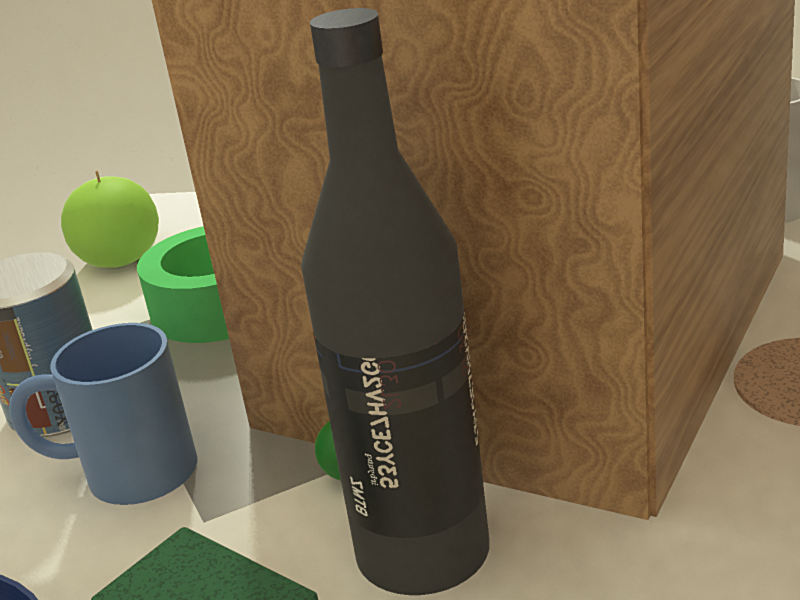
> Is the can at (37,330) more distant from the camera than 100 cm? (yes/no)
No.
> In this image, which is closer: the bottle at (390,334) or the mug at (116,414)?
Looks like the bottle.
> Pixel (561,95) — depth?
That's 52.8 cm.
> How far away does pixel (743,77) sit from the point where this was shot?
I'd say 67.2 cm.
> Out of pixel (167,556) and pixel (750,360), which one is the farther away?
Pixel (750,360) is more distant.
